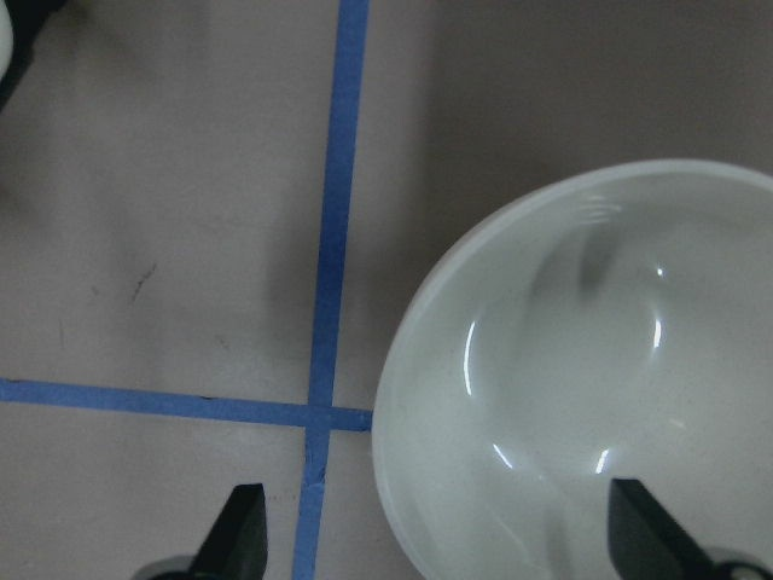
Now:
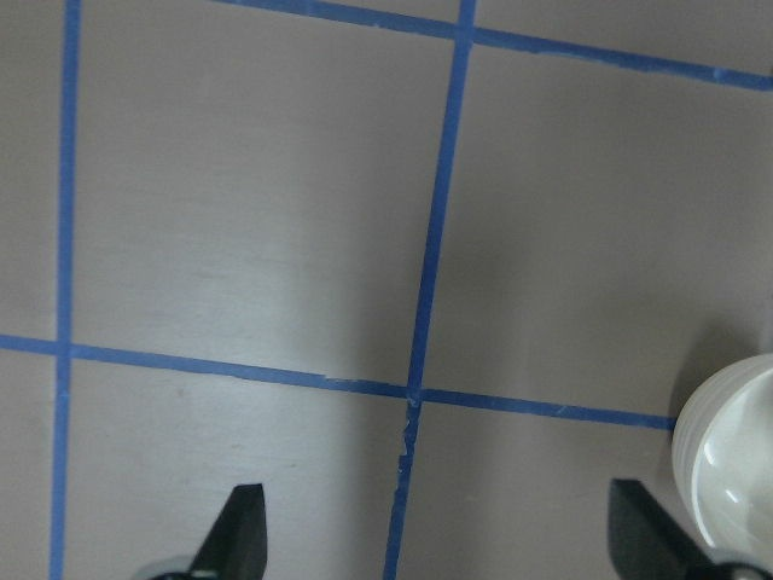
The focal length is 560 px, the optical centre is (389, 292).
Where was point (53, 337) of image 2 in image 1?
[301, 399]
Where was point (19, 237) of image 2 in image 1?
[247, 237]
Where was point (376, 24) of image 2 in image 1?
out of view
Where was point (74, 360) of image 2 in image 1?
[333, 433]
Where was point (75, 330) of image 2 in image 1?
[338, 387]
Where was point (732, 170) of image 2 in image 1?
out of view
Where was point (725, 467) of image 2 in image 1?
out of view
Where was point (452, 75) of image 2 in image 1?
out of view
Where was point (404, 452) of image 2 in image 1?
out of view
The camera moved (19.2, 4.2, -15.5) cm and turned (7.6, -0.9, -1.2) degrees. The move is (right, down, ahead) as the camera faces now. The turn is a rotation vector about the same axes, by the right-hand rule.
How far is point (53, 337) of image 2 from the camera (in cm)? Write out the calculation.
Same point in image 1: (301, 399)
Lens distortion: small
With the camera's turn undone = (301, 399) rotated by (-7.6, 0.9, 1.2) degrees = (304, 476)
Parallax in x = 304 - 53 = 251 px
Pixels from centre = 304 - 389 = -85 px
Depth = (focal length * move right - pixels from centre * move ahead) / parallax = (560 * 19.2 - (-85) * (-15.5)) / 251 = (10752 - 1317.5) / 251 = 9434.5 / 251 = 37.6 cm
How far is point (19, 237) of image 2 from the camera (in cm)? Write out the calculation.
Same point in image 1: (247, 237)
Lens distortion: small
With the camera's turn undone = (247, 237) rotated by (-7.6, 0.9, 1.2) degrees = (257, 309)
Parallax in x = 257 - 19 = 238 px
Pixels from centre = 257 - 389 = -132 px
Depth = (focal length * move right - pixels from centre * move ahead) / parallax = (560 * 19.2 - (-132) * (-15.5)) / 238 = (10752 - 2046) / 238 = 8706 / 238 = 36.6 cm
